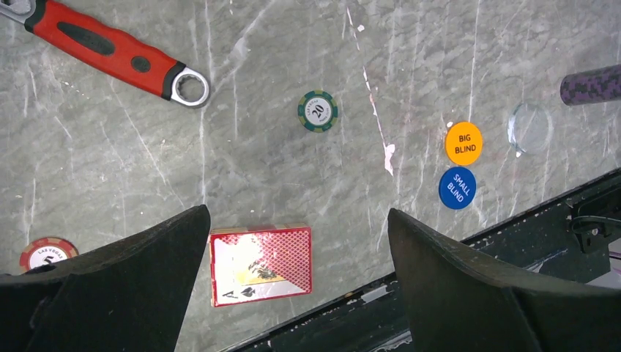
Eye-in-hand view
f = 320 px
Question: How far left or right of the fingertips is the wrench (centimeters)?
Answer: 16 centimetres to the left

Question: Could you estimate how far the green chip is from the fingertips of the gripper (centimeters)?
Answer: 18 centimetres

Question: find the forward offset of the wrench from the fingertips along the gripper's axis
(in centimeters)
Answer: 15 centimetres

